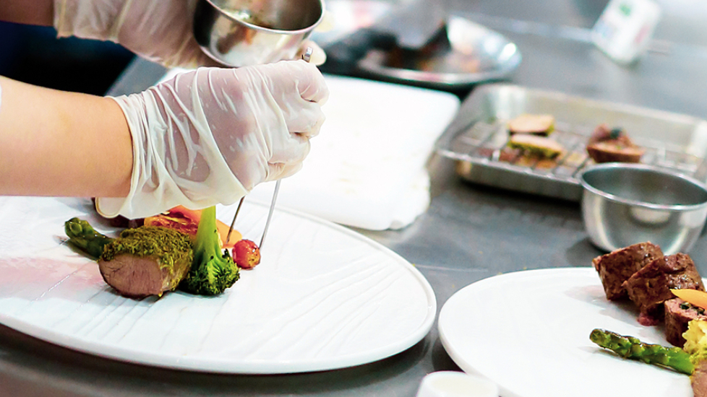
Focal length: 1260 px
Question: How much distance separates the camera from the large white plate @ [176, 330] (inches)? No need to be exact. Answer in JSON.
Answer: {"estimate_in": 27}

Question: How much distance separates the camera from the metal baking tray (inches)? No need to be exact. Answer in JSON.
Answer: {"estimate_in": 42}

Question: How much distance separates the camera from the wrinkled glove @ [218, 136] (inches)? No need to be exact. Answer in JSON.
Answer: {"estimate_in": 28}

Question: How much distance separates the camera from point [395, 297] (inches)? No need to be exact. Answer in JSON.
Answer: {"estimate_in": 30}

Question: How much distance separates the camera from point [60, 253] (inches)? No need to be exact. Answer in JSON.
Answer: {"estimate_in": 30}

Question: How much distance separates the camera from point [291, 287] (inches)? No need to be exact. Answer in JSON.
Answer: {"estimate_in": 30}

Question: Say the depth of point [92, 135]. Report lengths in inches. No need to be exact. Answer in JSON.
Answer: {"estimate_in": 27}

